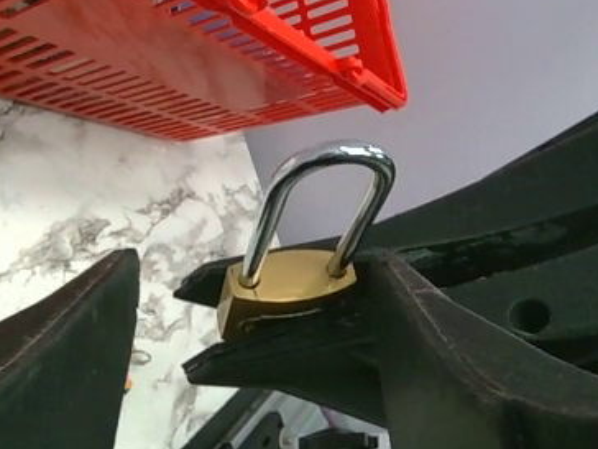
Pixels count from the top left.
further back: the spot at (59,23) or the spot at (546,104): spot at (546,104)
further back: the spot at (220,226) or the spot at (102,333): spot at (220,226)
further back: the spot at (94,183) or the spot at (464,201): spot at (94,183)
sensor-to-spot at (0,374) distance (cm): 8.0
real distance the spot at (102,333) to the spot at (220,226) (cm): 61.8
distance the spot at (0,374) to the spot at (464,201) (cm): 12.1
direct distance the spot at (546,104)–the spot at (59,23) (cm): 54.0
